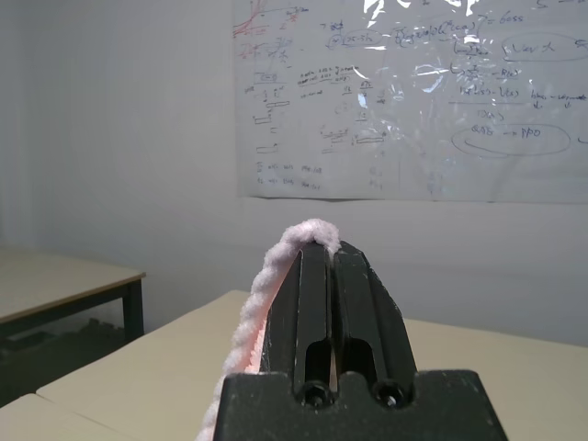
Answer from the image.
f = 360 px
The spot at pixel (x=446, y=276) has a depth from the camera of 116.7 cm.
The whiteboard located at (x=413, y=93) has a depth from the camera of 114.6 cm.
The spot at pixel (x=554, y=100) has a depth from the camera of 99.4 cm.
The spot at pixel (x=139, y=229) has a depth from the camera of 172.5 cm.
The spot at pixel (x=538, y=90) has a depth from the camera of 100.6 cm.
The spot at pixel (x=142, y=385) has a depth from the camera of 61.6 cm.
